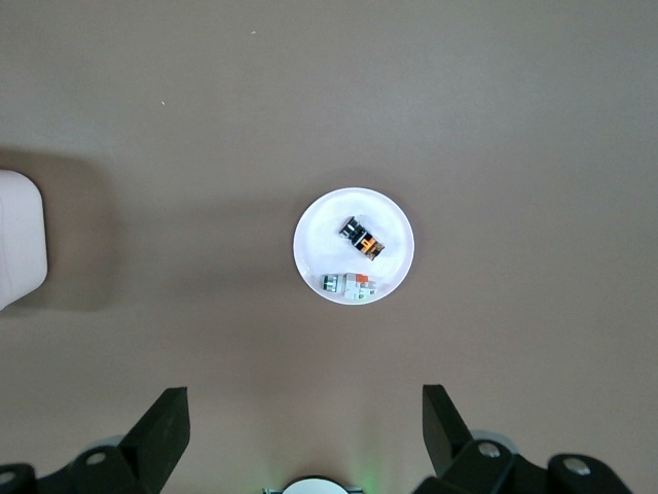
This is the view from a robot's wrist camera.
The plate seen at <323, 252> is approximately 7.3 inches in width.
